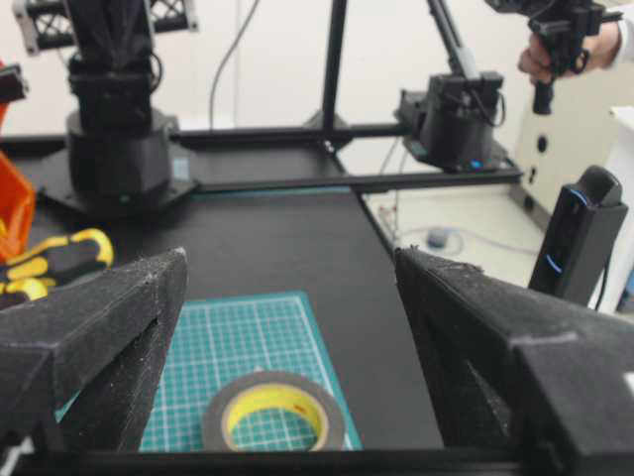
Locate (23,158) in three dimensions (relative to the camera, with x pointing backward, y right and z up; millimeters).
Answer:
(-890, -399, 107)

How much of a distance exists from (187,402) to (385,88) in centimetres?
178.3

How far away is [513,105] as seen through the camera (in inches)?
94.41

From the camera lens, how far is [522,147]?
2.488m

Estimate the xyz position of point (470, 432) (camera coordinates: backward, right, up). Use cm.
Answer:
(-12.5, 3.3, -4.0)

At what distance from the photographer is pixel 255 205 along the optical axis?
836 millimetres

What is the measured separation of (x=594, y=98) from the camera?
2.073m

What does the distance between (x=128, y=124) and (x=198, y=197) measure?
132mm

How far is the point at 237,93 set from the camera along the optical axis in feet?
6.704

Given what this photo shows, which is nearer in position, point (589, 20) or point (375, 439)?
point (375, 439)

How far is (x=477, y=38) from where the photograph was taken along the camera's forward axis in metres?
2.201

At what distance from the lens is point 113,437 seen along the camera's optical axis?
12.5cm

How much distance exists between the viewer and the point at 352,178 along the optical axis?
35.19 inches

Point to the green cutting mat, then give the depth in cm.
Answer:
(229, 337), 63.0 cm

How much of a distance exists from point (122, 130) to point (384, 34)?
147.6 centimetres

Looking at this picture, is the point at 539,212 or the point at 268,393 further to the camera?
the point at 539,212

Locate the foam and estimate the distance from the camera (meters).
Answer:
(275,411), 0.557 meters

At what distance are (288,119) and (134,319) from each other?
6.766 feet
